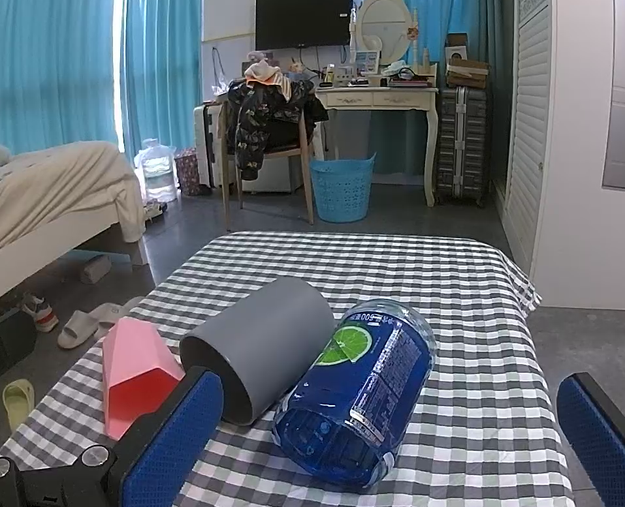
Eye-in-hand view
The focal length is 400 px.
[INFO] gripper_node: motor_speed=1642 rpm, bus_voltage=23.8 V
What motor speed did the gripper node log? The gripper node logged a motor speed of 1642 rpm.
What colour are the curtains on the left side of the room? Light blue or turquoise.
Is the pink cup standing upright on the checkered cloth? No, it's on its side.
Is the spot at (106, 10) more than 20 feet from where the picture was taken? No
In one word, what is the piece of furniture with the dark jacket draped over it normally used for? Sitting
